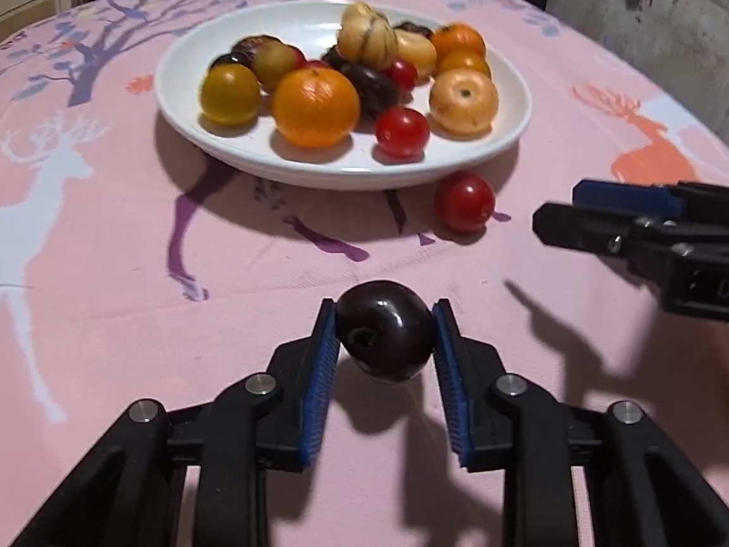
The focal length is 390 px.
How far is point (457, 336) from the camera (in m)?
0.099
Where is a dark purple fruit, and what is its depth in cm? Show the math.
Location: (384, 323)
Edge pixels: (356, 286), (418, 372)
Apparent size = sqrt((418 - 356)^2 + (372 - 286)^2) = 106 px
True size ≈ 3.1 cm
Distance = focal length * true size / apparent size = 390 * 3.1 / 106 = 11.4 cm
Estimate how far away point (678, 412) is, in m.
0.132
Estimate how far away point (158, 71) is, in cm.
20.4
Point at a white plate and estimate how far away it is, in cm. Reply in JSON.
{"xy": [311, 25], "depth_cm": 32.3}
